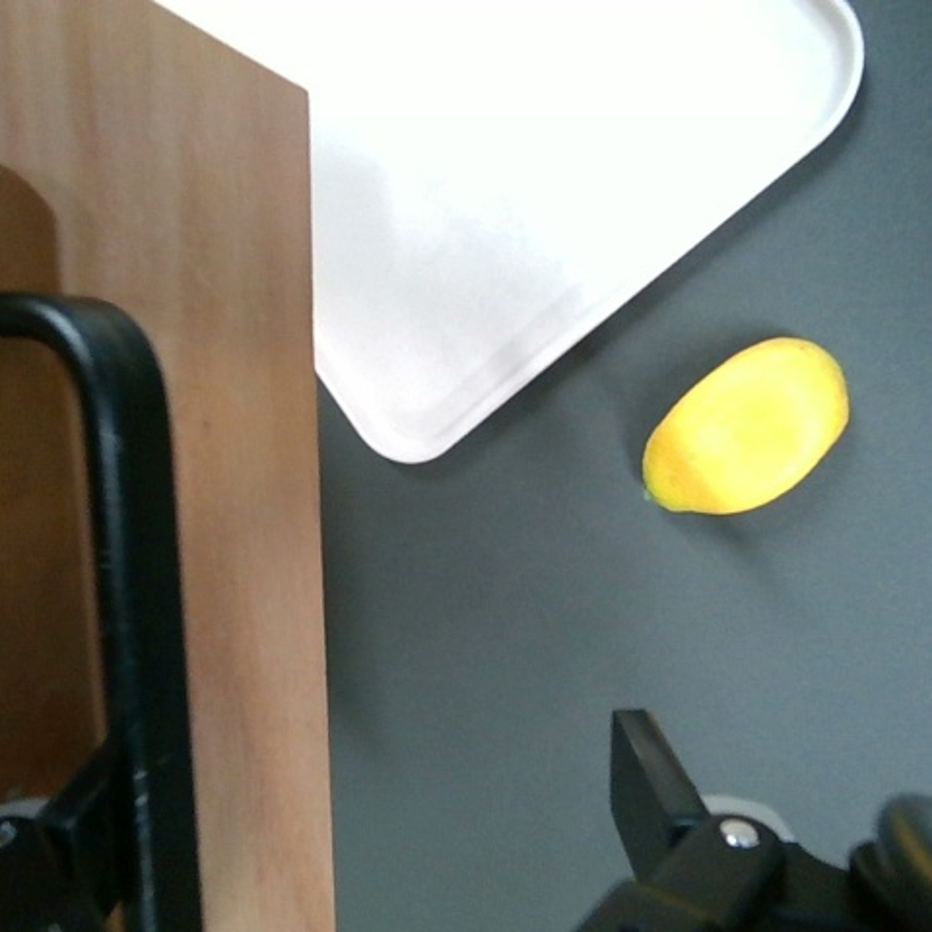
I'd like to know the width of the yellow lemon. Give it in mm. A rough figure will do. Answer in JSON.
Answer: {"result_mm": 52}
